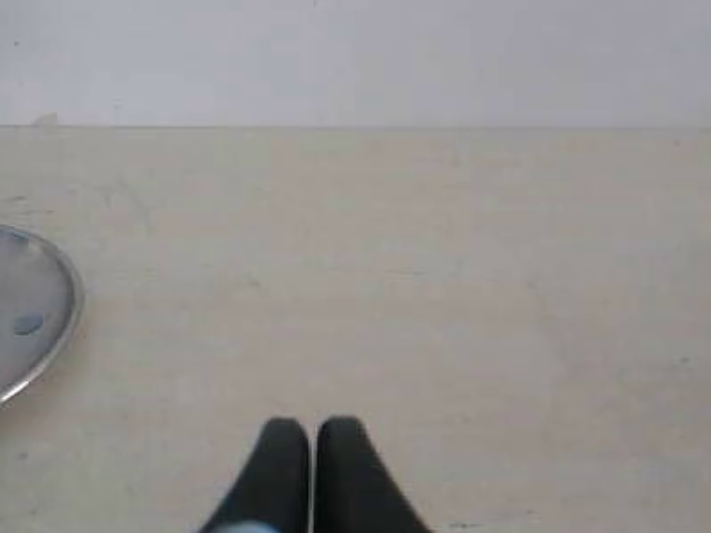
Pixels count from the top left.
The distance between the lens and point (571, 109) is sixty-eight centimetres.
The distance between the lens and point (173, 75) is sixty-six centimetres.
The distance between the lens and point (9, 113) is sixty-seven centimetres.
The distance between the lens and point (378, 311) is forty-eight centimetres.
